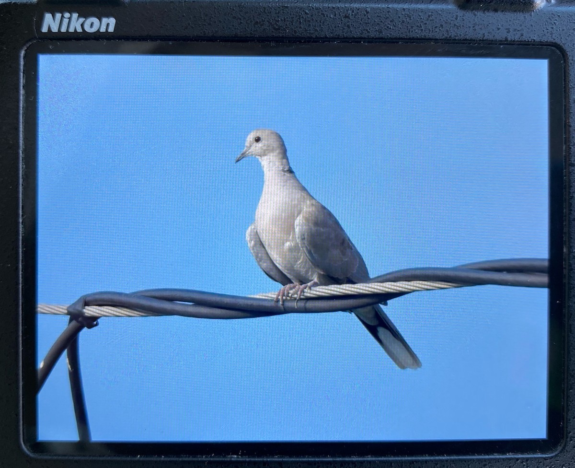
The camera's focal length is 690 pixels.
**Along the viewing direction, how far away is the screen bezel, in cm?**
8.7 cm

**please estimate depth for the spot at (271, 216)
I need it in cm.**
8.9 cm

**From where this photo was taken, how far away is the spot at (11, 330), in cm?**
8.7 cm

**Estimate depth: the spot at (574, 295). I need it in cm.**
8.7 cm

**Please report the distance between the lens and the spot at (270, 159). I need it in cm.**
8.8 cm

